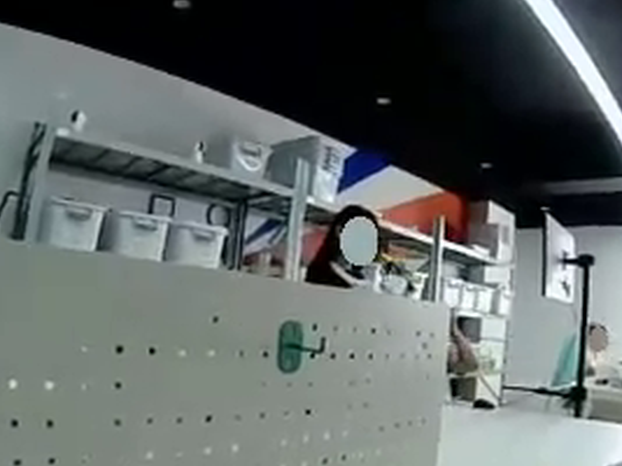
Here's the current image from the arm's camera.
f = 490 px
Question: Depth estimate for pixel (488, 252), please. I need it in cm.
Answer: 473.6cm

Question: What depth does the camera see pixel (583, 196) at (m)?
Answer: 5.099m

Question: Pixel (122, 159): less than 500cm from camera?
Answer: yes

